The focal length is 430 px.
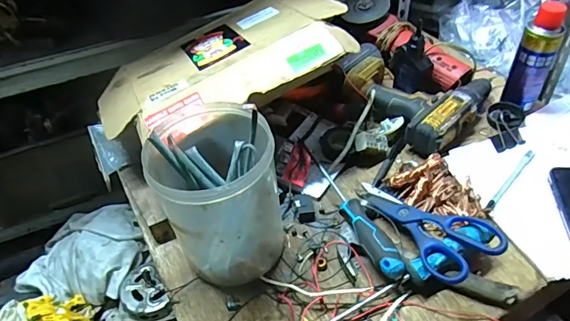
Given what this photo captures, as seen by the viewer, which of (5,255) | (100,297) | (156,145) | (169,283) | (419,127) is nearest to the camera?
(156,145)

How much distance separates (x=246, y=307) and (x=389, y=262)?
17.4 centimetres

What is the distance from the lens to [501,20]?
32.64 inches

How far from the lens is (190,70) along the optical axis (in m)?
0.585

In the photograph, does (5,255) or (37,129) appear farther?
(5,255)

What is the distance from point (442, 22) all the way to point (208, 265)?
66.5 cm

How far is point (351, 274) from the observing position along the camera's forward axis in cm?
50.4

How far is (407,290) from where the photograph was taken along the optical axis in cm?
50.0

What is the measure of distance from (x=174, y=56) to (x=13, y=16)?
1.058 ft

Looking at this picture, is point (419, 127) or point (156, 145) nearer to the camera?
point (156, 145)

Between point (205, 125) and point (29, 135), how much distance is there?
54.5 cm

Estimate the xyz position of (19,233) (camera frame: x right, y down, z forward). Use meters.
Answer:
(-0.584, 0.162, 0.950)

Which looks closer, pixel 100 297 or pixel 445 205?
pixel 445 205

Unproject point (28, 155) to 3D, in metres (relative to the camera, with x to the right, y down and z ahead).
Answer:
(-0.517, -0.010, 0.869)

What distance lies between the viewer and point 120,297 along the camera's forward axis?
79.3cm

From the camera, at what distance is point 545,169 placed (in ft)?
1.985

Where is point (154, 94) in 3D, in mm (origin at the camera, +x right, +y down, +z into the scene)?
(-171, -87, 563)

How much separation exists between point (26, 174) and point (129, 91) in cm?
43.0

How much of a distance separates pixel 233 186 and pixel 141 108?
0.213m

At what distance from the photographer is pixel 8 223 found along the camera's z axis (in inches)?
36.40

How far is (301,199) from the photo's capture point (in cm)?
59.6

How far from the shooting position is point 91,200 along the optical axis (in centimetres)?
99.8

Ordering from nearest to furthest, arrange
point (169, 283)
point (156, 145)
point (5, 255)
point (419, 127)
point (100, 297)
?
1. point (156, 145)
2. point (169, 283)
3. point (419, 127)
4. point (100, 297)
5. point (5, 255)
